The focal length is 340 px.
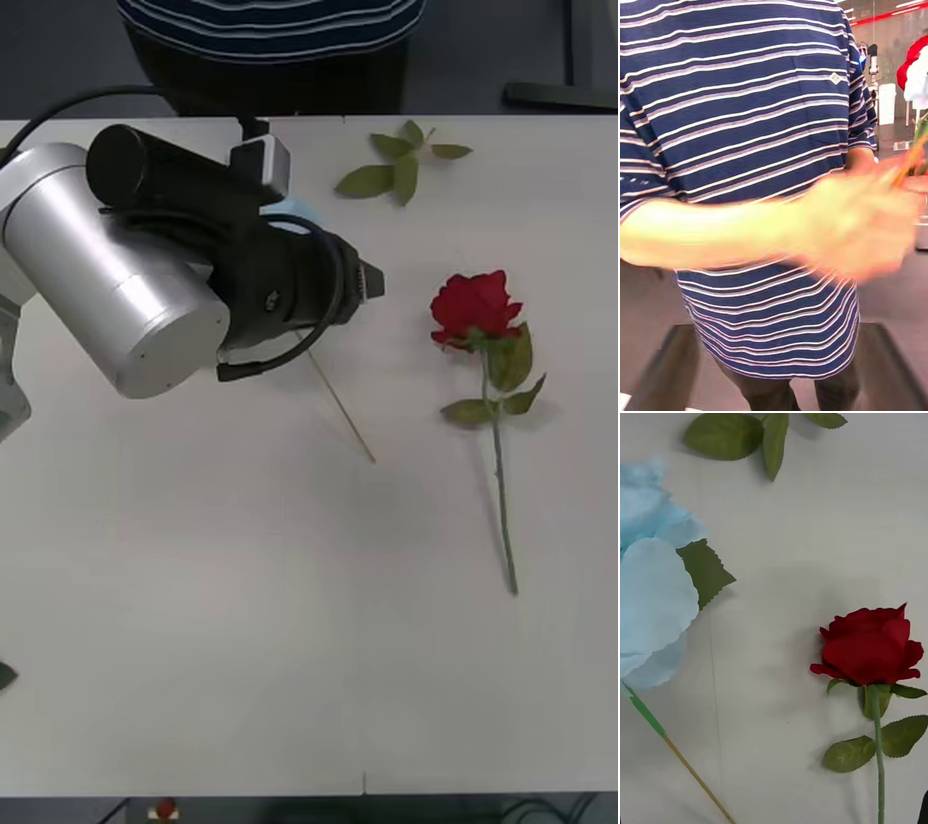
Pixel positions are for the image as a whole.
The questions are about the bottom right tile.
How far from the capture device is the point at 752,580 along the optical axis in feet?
0.935

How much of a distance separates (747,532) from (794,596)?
6.9 centimetres

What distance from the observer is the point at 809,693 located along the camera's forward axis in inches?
11.72

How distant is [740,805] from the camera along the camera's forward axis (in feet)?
0.842

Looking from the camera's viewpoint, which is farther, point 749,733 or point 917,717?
point 917,717

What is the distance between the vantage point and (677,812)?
23.5cm

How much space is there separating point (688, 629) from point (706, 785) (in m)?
0.118

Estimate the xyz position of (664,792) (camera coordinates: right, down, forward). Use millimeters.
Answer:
(-79, 125, 233)

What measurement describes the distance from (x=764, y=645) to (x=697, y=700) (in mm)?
71

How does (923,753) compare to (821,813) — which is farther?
(923,753)

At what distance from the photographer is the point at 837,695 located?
0.311 m

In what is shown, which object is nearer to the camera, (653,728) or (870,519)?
(653,728)

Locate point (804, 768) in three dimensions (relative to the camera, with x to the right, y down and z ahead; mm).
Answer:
(26, 131, 286)

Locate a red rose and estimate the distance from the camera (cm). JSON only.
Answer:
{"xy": [867, 647], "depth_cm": 25.9}

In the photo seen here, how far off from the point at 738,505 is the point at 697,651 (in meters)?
0.128

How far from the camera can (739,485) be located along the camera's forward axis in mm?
291

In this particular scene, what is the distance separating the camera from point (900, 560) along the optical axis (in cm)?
37.0

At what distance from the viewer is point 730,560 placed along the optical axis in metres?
0.278
